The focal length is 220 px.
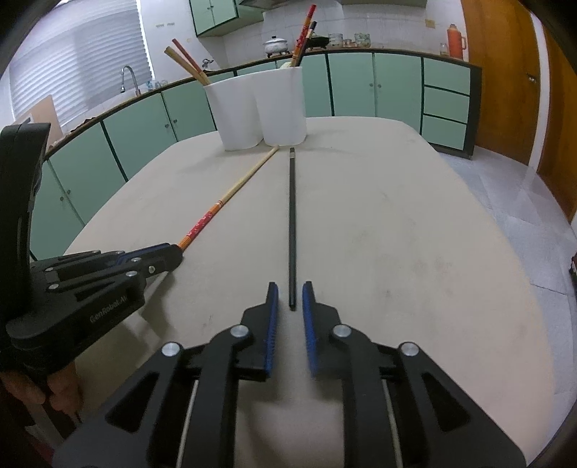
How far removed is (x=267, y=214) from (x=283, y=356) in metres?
0.123

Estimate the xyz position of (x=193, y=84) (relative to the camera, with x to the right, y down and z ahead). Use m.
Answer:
(-0.775, -1.228, 1.351)

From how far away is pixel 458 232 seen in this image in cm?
14.1

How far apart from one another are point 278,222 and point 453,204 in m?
0.167

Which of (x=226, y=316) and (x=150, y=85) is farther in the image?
(x=150, y=85)

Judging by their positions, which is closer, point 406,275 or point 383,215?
point 406,275

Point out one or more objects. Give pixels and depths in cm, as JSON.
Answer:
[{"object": "holder", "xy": [260, 104], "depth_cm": 27.9}, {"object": "sink tap", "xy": [135, 84], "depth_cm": 121.2}, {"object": "red chopstick", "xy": [201, 223], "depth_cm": 19.2}, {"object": "black chopstick", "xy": [292, 223], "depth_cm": 17.5}]

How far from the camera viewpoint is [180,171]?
323 millimetres

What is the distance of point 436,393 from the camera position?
0.047 metres

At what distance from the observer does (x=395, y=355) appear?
6.7 centimetres

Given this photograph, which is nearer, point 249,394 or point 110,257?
point 249,394

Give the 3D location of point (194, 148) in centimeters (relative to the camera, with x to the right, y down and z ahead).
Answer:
(-20.0, -18.4, 40.9)

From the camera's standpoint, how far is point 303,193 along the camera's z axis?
21.1 centimetres

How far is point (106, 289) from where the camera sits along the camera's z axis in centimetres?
7.5

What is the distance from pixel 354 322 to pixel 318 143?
0.271 meters

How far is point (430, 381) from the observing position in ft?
0.166

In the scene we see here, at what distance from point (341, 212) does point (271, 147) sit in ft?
0.646

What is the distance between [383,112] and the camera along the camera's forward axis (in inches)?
54.72
